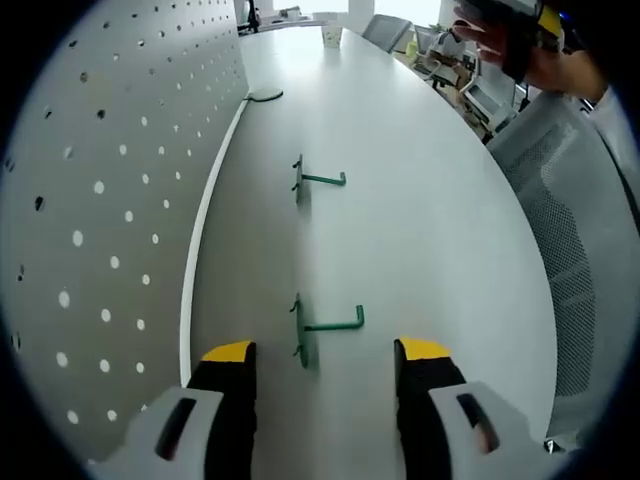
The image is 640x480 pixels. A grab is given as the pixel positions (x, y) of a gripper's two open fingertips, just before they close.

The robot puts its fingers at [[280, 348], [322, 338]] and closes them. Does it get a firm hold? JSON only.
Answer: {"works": true}

